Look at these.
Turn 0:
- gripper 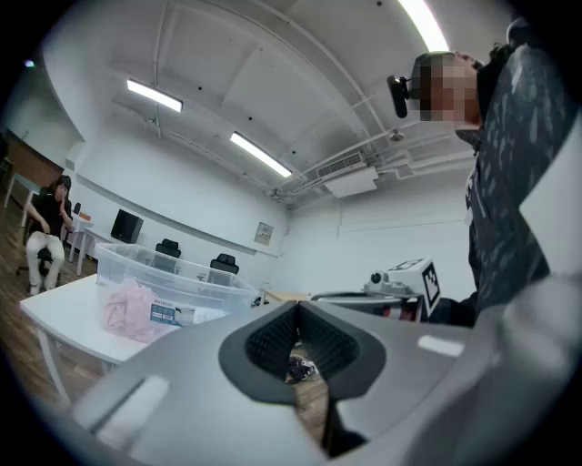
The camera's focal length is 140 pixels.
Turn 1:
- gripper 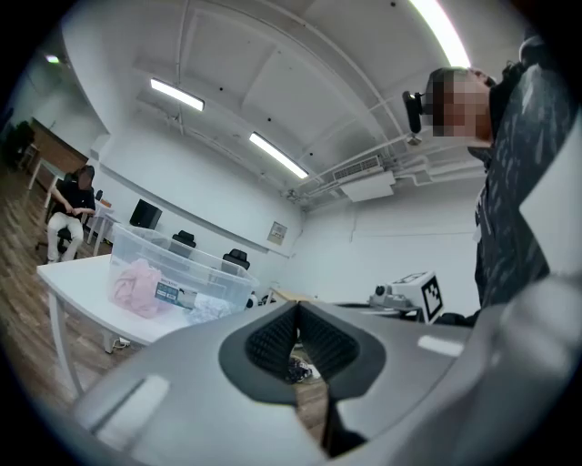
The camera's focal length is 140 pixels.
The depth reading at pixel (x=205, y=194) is 2.71 metres.
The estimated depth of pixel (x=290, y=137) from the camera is 2.35 metres.
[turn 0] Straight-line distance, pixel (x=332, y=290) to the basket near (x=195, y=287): 2.32 metres.
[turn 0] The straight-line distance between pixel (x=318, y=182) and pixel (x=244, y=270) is 2.72 metres.
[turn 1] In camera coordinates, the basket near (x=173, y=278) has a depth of 0.37 metres.
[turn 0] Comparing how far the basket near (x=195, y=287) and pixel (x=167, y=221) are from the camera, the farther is pixel (x=167, y=221).
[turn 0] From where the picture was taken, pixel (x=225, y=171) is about 2.97 metres away.
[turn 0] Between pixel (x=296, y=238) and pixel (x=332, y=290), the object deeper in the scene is pixel (x=296, y=238).
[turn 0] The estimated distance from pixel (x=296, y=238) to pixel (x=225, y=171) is 2.44 metres.
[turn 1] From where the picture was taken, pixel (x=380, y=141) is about 1.72 metres away.
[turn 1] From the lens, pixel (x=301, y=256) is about 3.46 metres away.
